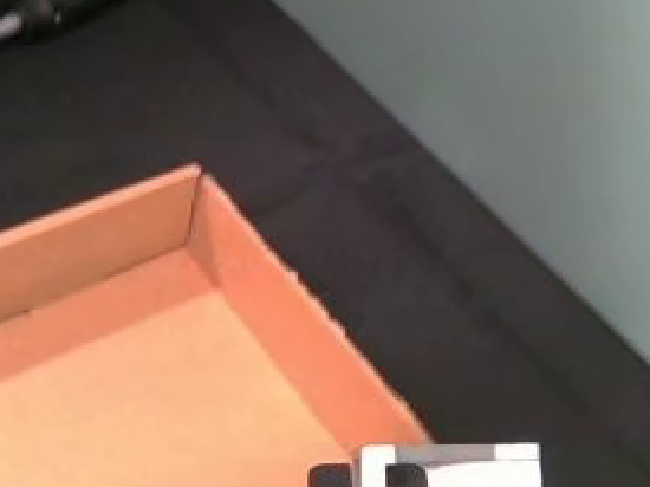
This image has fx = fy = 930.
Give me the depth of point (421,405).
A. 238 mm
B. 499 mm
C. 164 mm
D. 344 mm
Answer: D
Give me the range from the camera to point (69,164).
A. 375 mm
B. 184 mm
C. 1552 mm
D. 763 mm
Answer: A
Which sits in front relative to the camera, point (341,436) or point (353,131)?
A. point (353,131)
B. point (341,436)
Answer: B
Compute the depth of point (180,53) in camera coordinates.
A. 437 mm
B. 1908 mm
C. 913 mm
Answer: A
